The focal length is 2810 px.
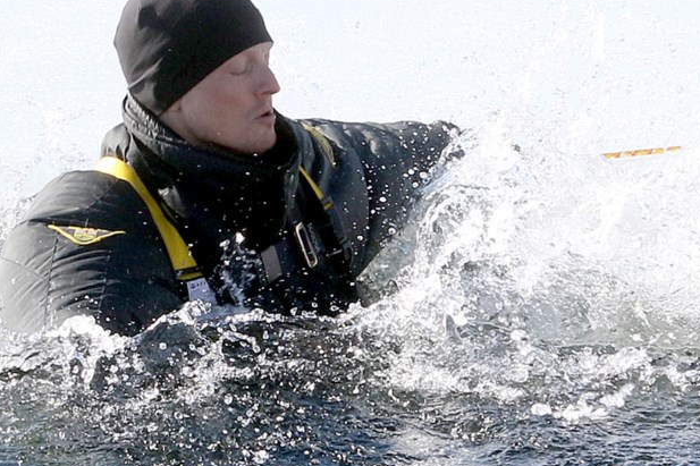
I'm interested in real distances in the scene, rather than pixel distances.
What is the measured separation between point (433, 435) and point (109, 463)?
1139mm

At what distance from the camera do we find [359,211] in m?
12.8

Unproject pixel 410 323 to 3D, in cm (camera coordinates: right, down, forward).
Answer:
(26, 39, 1211)

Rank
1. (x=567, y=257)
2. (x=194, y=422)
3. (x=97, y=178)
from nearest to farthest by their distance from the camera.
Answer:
(x=194, y=422), (x=97, y=178), (x=567, y=257)

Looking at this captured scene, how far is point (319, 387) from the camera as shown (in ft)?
35.7

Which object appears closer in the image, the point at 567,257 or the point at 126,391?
the point at 126,391

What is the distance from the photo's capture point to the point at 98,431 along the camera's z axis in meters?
9.94

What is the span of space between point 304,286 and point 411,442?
285 centimetres

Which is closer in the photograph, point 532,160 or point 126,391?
point 126,391

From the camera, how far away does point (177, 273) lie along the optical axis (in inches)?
461

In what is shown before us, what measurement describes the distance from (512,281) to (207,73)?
192cm

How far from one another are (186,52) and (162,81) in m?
0.16

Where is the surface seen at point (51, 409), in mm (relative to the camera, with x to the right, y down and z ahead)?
(-1108, 657, 10437)

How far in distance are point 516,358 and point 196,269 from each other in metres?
1.51

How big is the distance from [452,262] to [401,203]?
0.55 m

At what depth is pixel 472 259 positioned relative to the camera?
13154 millimetres

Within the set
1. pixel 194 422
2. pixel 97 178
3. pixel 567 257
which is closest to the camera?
pixel 194 422

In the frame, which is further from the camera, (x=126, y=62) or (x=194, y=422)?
(x=126, y=62)

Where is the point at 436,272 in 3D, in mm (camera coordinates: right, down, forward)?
(395, 182, 12865)

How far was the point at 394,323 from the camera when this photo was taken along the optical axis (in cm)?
1216

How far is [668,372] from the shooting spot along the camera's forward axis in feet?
36.1

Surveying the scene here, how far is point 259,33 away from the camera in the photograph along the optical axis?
1266 centimetres

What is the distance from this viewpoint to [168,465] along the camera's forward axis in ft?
30.3
